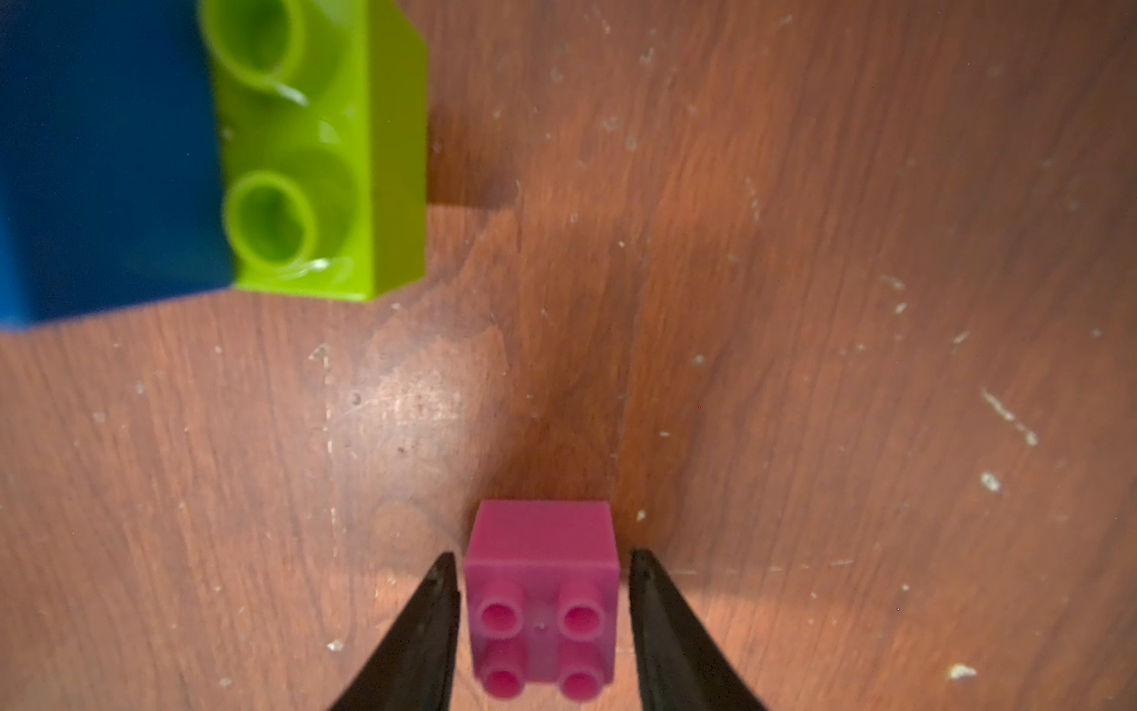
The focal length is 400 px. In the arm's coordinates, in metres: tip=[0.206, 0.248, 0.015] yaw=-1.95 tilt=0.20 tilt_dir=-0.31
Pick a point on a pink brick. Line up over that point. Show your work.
Pink brick: at (540, 607)
Where the gripper would land: (551, 576)
Error right in the image ~ -0.002 m
Error up in the image ~ 0.002 m
Image right, in the arm's axes = (cos(yaw), sin(yaw)) = (cos(-1.95), sin(-1.95)) = (-0.370, -0.929)
Image up, in the arm's axes = (-sin(yaw), cos(yaw)) = (0.929, -0.370)
Move = error right * image right + error up * image up = -0.002 * (-0.370, -0.929) + 0.002 * (0.929, -0.370) = (0.003, 0.001) m
New position = tip + move = (0.206, 0.248) + (0.003, 0.001) = (0.209, 0.249) m
Length of the move = sqrt(0.003**2 + 0.001**2) = 0.003 m
Lined up before the move (within 0.02 m)? 0.003 < 0.02, so yes
